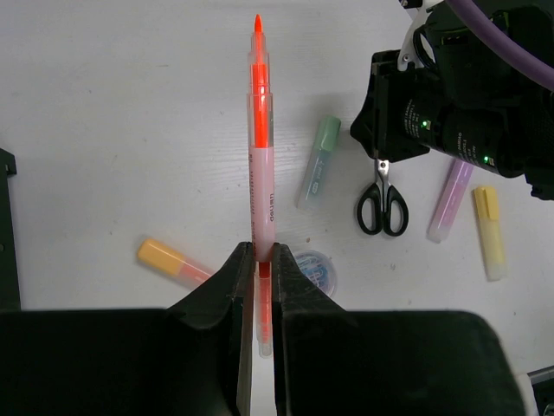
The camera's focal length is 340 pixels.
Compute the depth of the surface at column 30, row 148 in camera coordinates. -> Roughly 33.7 cm
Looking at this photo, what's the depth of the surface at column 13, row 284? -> Roughly 30.1 cm
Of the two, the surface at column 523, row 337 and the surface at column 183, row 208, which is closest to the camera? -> The surface at column 183, row 208
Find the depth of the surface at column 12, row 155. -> Roughly 33.0 cm
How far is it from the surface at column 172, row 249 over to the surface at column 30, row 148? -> Roughly 17.3 cm
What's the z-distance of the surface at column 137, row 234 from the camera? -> Roughly 34.7 cm
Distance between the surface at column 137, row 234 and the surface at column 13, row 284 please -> Roughly 11.2 cm
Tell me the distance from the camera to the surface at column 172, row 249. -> Roughly 35.1 cm
